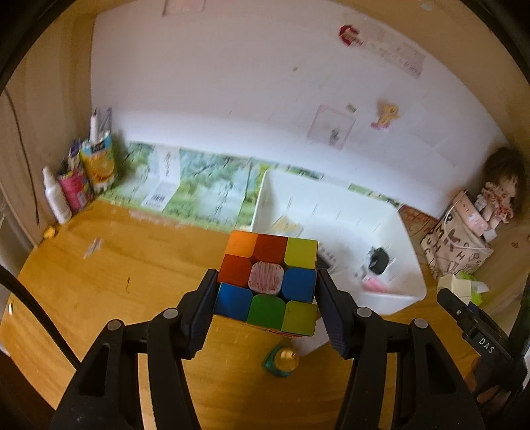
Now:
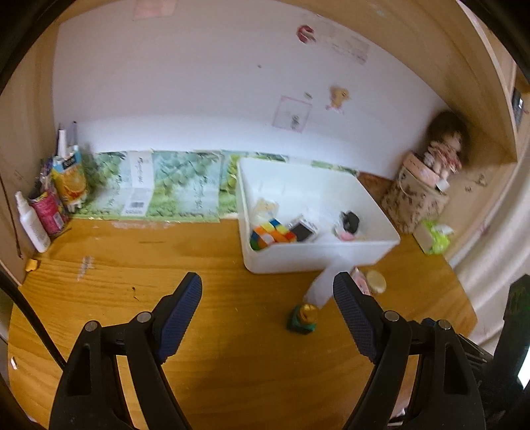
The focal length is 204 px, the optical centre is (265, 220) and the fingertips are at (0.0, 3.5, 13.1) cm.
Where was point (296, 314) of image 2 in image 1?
[274, 355]
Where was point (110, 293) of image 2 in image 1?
[107, 278]
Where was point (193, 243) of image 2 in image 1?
[197, 249]
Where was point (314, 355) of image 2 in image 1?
[283, 399]
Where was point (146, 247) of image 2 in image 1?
[152, 243]
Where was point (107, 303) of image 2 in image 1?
[102, 286]
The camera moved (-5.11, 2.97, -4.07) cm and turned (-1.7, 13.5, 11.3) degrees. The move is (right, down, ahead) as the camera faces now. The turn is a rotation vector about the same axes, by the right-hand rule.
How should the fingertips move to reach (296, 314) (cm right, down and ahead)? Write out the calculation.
Match in image 1: (274, 355)
Lens distortion: large, but it has little effect on this depth
Without the rotation = (274, 355) rotated by (1.7, -13.5, -11.3) degrees = (252, 347)
Parallax in x = 252 − 296 = -44 px
Pixels from centre = 252 − 265 = -13 px
Depth = (focal length × move right − pixels from centre × move ahead) ÷ parallax = (204 × (-5.11) − (-13) × (-4.07)) ÷ (-44) = (-1042.44 − 52.91) ÷ (-44) = -1095.35 ÷ (-44) = 24.9 cm
Right of the camera ≈ 4.2 cm
Down from the camera ≈ 12.4 cm
From the fingertips = (right, down, depth) − fingertips = (4.2, 12.4, 24.9) − (0.0, 3.5, 13.1) = (4.2, 8.9, 11.8) cm
Between the fingers? no
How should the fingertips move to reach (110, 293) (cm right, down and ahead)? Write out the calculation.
Match in image 1: (107, 278)
Lens distortion: too large to triangulate
Depth ≈ 22.6 cm
Right of the camera ≈ -23.2 cm
Down from the camera ≈ 11.0 cm
From the fingertips = (right, down, depth) − fingertips = (-23.2, 11.0, 22.6) − (0.0, 3.5, 13.1) = (-23.2, 7.5, 9.5) cm
Between the fingers? no
